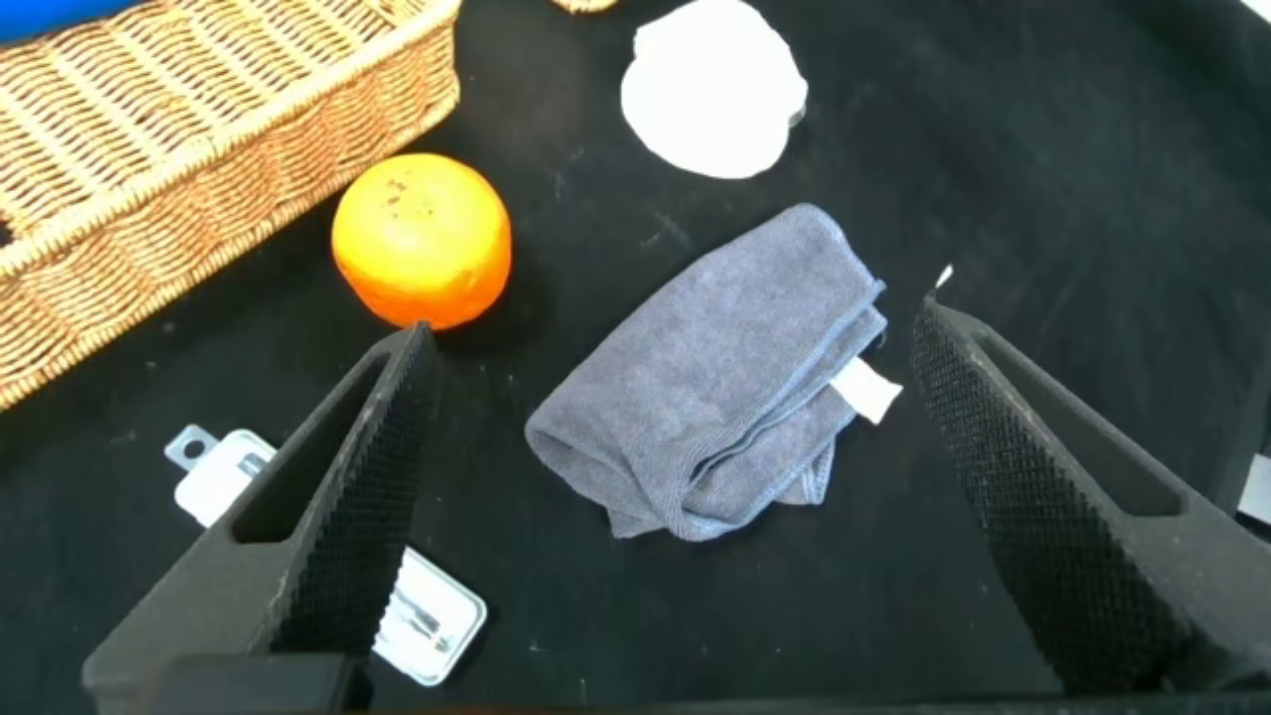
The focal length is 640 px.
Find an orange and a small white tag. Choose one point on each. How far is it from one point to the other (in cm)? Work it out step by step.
Orange: pixel (422, 231), depth ≈ 23.8 cm
Small white tag: pixel (862, 386), depth ≈ 30.7 cm
Gap in the image plane ≈ 19.9 cm
Depth gap = 30.7 − 23.8 = 6.9 cm
Distance = √(gap in the image plane² + depth gap²) = √(19.9² + 6.9²) = 21.1 cm
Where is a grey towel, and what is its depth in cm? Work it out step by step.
Location: (686, 426)
Opposite edges: (650, 300), (824, 491)
Size in pixels = √((824 − 650)² + (491 − 300)²) = 258 px
Real size ≈ 11.8 cm
Depth = focal length × real size ÷ size in pixels = 640 × 11.8 ÷ 258 = 29.3 cm
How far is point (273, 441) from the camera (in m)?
0.262
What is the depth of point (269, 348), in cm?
27.6
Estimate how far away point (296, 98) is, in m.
0.254
